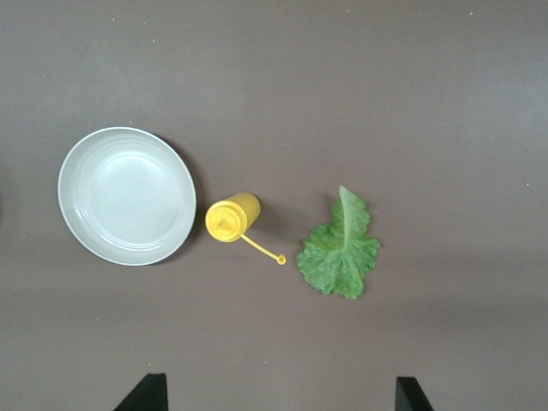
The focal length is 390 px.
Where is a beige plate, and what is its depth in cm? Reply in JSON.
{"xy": [127, 195], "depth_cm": 57.3}
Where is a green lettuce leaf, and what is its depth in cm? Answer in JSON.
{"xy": [338, 252], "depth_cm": 57.4}
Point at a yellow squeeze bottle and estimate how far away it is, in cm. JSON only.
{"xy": [233, 219], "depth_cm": 43.2}
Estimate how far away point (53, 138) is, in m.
0.561
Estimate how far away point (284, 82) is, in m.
0.541
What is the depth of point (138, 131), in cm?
53.4
